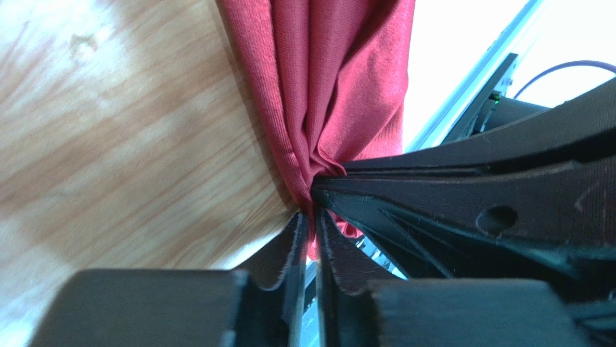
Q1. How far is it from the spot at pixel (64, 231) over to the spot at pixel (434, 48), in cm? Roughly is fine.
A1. That's roughly 21 cm.

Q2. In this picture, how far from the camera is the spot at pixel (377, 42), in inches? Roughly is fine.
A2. The spot at pixel (377, 42) sits about 5 in away.

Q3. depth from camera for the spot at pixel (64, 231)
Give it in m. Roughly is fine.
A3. Its depth is about 0.07 m.

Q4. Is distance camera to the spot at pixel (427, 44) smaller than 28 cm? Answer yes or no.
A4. yes

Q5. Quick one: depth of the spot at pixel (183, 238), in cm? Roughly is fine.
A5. Estimated at 10 cm.

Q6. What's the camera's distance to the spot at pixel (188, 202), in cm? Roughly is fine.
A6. 10 cm or so.

